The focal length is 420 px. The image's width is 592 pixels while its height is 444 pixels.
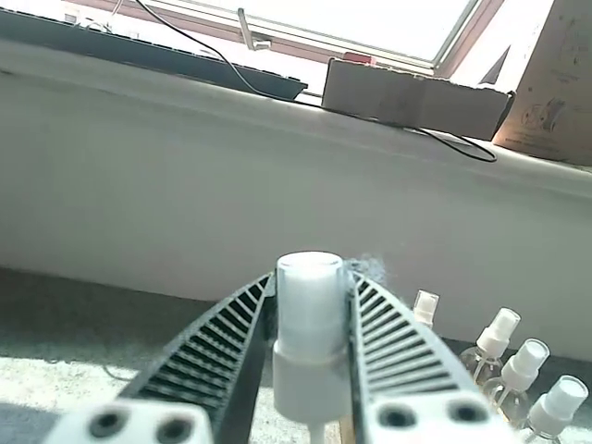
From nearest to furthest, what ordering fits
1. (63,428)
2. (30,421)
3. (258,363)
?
(63,428) → (258,363) → (30,421)

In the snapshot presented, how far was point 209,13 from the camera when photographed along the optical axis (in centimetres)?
84.9

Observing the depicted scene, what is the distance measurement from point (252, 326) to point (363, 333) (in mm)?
30

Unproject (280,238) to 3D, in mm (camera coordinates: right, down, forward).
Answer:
(-19, 21, 521)

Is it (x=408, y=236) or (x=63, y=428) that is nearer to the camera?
(x=63, y=428)

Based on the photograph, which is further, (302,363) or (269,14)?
(269,14)

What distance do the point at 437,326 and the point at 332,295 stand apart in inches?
20.06

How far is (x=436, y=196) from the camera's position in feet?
1.666

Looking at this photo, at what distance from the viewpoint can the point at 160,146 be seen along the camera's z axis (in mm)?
474

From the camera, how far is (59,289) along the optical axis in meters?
0.502

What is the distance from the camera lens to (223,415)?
0.082m

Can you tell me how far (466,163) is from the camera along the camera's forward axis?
1.508ft

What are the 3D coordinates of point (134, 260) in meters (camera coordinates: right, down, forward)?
(-0.202, 0.049, 0.523)

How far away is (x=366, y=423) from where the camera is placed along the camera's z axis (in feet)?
0.240

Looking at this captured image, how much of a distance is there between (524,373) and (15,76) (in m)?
0.558

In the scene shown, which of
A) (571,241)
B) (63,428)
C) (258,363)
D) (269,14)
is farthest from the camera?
(269,14)

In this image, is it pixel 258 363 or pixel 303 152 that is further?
pixel 303 152

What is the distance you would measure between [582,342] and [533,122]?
0.335 meters

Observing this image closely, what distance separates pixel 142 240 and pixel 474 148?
1.303 ft

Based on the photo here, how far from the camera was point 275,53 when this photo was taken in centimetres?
84.8

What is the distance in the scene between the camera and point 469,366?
0.392m

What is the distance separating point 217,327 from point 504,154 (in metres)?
0.450

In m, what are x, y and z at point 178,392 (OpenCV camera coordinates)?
(-0.024, 0.036, 0.087)
